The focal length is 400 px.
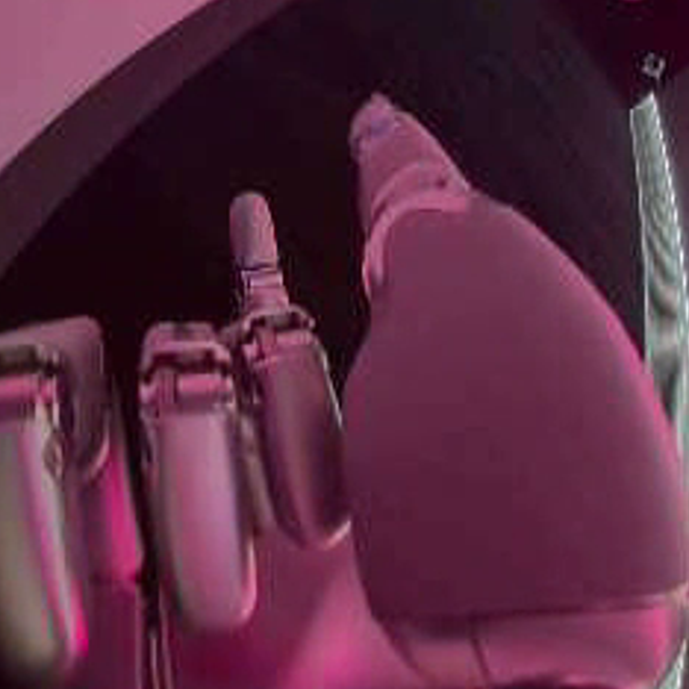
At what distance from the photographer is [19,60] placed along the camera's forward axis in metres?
0.130

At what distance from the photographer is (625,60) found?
6.178 ft

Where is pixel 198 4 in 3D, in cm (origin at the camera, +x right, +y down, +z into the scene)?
(-11.6, -20.6, 24.9)

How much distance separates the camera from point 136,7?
0.617 feet

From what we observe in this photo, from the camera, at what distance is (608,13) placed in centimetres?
178.2

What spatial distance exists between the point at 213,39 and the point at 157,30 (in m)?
0.125

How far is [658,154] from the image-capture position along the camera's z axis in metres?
1.799

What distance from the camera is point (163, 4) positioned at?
0.210m

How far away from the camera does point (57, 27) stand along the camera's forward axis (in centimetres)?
14.1

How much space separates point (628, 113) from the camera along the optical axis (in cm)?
204.5

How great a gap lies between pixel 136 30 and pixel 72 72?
0.054m

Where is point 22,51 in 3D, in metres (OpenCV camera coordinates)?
(-0.153, -0.103, 0.129)

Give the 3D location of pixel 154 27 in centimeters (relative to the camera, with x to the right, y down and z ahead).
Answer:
(-13.4, -17.1, 22.1)

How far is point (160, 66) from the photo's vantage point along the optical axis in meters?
0.280
